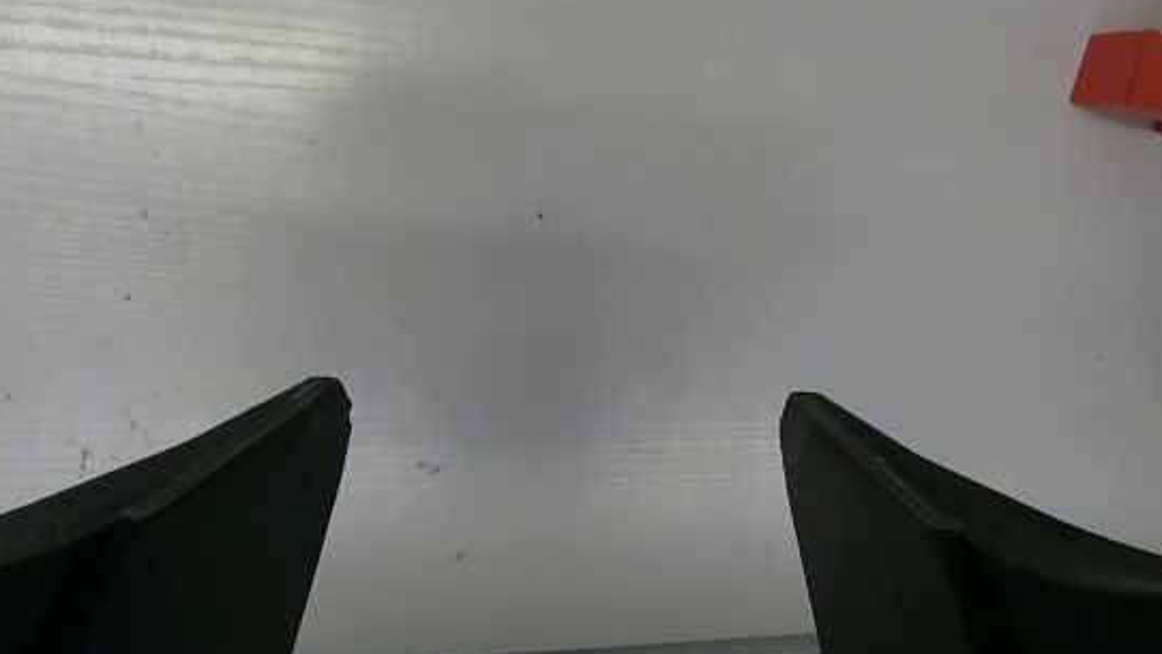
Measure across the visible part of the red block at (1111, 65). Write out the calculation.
Actual size: about 2.3 cm
Edge pixels: (1085, 54), (1134, 76)
Apparent size = sqrt((1134 - 1085)^2 + (76 - 54)^2) = 54 px
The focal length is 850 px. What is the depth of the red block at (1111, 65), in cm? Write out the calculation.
Depth = focal length * actual size / apparent size = 850 * 2.3 / 54 = 36.2 cm
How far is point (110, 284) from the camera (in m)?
0.28
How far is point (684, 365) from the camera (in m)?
0.34
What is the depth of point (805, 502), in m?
0.13
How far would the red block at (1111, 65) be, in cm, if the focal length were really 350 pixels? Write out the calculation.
Depth = focal length * actual size / apparent size = 350 * 2.3 / 54 = 14.9 cm
